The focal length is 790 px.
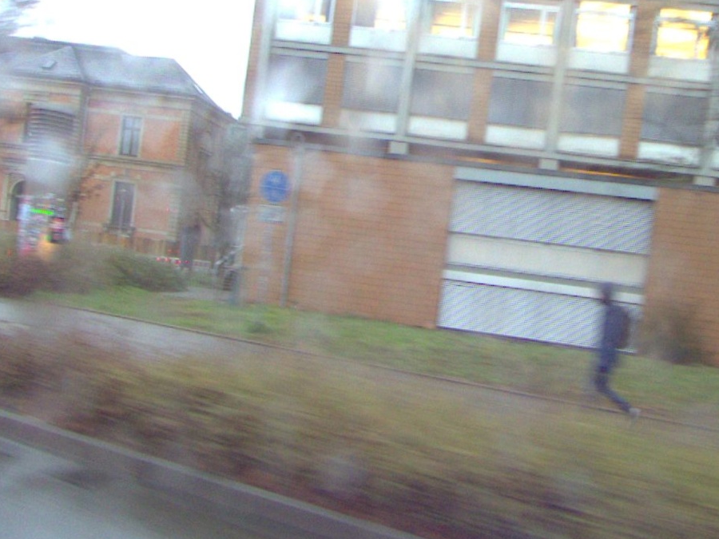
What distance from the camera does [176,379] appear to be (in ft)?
21.9

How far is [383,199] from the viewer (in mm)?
23817

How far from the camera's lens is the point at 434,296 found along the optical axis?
917 inches

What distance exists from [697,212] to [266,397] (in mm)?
18445

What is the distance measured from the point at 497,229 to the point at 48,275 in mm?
12047

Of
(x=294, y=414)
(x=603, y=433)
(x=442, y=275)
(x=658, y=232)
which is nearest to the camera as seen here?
(x=603, y=433)

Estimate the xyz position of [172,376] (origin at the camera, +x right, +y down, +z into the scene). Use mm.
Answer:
(-1518, 852, 6614)

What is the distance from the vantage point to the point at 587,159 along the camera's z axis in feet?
112

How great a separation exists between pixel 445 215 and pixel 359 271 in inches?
121

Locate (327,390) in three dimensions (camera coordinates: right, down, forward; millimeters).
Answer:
(-241, 899, 6090)

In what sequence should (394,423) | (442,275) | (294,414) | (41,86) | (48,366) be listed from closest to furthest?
1. (394,423)
2. (294,414)
3. (48,366)
4. (442,275)
5. (41,86)

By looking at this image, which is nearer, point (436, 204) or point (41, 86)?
point (436, 204)

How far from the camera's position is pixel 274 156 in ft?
81.3

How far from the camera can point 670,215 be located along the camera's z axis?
2168 centimetres

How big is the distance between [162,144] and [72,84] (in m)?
6.51

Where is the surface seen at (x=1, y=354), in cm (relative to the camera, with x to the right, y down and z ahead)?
(-337, 79, 781)

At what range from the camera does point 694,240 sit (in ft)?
70.4

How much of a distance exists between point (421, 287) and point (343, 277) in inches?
94.4

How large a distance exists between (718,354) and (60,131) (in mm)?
17733

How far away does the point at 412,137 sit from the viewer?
35.8 m

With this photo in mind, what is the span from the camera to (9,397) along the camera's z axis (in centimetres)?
778

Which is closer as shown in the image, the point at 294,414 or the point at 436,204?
the point at 294,414

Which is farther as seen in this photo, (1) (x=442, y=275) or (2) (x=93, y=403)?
(1) (x=442, y=275)
